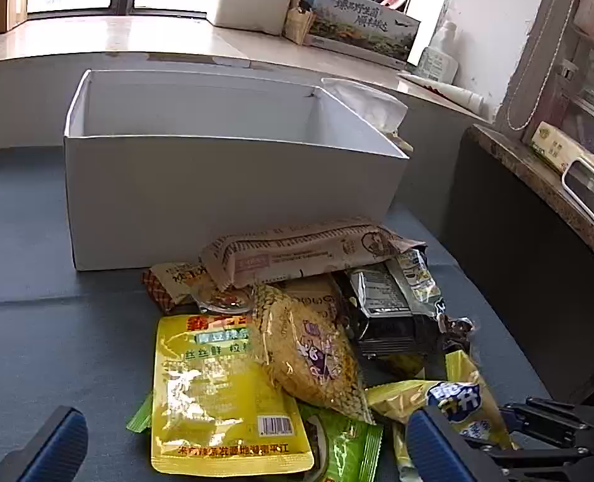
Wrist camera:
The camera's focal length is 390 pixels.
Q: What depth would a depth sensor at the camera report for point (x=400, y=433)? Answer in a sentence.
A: The range from the camera to point (x=400, y=433) is 0.231m.
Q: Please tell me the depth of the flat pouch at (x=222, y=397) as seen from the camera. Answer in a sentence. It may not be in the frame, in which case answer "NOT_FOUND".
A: Along the camera's viewing axis, the flat pouch at (x=222, y=397) is 0.204m out.
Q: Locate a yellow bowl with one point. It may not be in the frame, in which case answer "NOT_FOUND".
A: NOT_FOUND
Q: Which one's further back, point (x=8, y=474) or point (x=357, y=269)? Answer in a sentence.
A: Out of point (x=8, y=474) and point (x=357, y=269), the one further from the camera is point (x=357, y=269).
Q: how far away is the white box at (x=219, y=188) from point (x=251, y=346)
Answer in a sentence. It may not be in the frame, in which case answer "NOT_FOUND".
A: The straight-line distance between point (x=251, y=346) and the white box at (x=219, y=188) is 0.123m.
